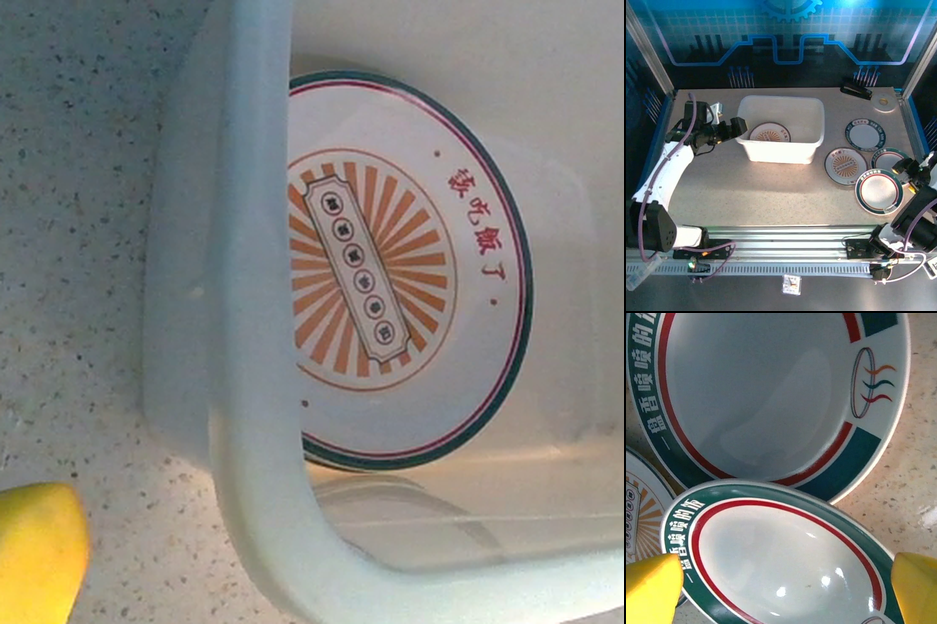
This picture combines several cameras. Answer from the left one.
left shift needed to align gripper with the bin at [372, 271]?
Answer:
Yes
How far from the camera would you say the bin at [372, 271] is (inches)?
Answer:
12.0 in
